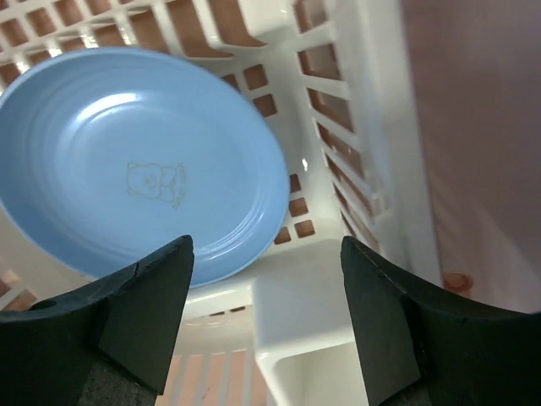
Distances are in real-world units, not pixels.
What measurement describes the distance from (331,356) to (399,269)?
0.186 metres

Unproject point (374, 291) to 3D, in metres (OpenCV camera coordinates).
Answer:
(0.028, 0.026, 0.096)

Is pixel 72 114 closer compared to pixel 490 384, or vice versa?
pixel 490 384

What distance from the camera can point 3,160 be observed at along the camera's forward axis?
0.208 meters

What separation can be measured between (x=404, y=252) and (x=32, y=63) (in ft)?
0.920

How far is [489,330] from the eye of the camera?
44 millimetres

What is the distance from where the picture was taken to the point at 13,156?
0.210 metres

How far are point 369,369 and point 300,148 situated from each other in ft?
0.604

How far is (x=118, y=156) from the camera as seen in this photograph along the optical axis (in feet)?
0.762

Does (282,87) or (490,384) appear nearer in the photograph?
(490,384)

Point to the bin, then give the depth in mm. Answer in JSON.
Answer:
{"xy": [355, 101], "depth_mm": 122}

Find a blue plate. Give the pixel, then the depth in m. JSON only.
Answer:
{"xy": [144, 161], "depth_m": 0.235}

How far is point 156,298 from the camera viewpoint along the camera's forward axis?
10.5 cm

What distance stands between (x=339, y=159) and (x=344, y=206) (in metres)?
0.053

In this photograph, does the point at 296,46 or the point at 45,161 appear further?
the point at 45,161

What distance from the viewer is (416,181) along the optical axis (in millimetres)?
109

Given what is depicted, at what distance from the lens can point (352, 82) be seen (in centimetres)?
11.8

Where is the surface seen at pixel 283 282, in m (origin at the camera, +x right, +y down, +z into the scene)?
(0.005, 0.065, 0.266)

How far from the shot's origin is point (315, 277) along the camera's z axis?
0.262m
